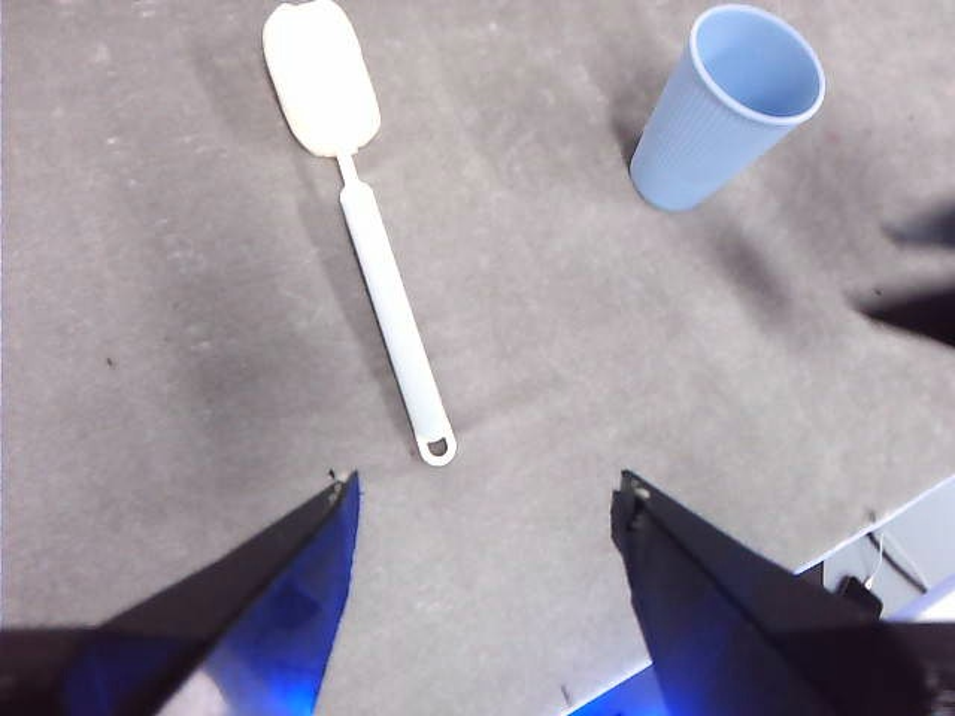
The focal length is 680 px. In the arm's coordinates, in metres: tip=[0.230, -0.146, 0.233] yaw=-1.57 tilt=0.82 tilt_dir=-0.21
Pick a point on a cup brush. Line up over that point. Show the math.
Cup brush: pixel (373, 224)
Going straight down, the gripper lands at: (390, 607)
Gap right in the image ~ -0.023 m
Gap up in the image ~ 0.204 m
Image right, in the arm's axes = (cos(yaw), sin(yaw)) = (cos(-1.57), sin(-1.57)) = (0.001, -1.000)
Image up, in the arm's axes = (-sin(yaw), cos(yaw)) = (1.000, 0.001)
Move = gap right * image right + gap up * image up = -0.023 * (0.001, -1.000) + 0.204 * (1.000, 0.001) = (0.204, 0.023) m
Target = tip + move = (0.230, -0.146) + (0.204, 0.023) = (0.434, -0.123) m
Distance to move = sqrt(0.204**2 + 0.023**2) = 0.205 m
Lined up to begin with (within 0.02 m)? 0.205 >= 0.02, so no
